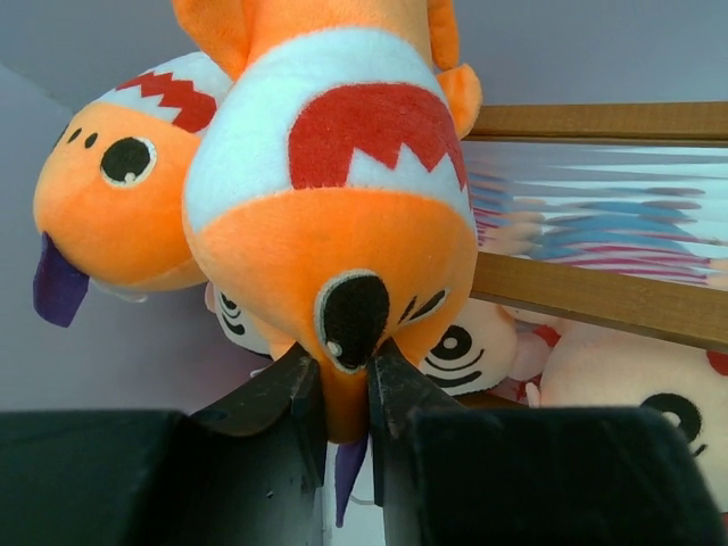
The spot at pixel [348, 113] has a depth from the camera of 10.2 centimeters.
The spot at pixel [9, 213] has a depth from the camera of 29.7 centimeters.
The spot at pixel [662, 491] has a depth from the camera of 3.1 centimeters.
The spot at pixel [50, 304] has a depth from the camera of 18.3 centimeters.
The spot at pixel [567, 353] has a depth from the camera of 21.9 centimeters.
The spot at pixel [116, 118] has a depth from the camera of 19.5 centimeters.
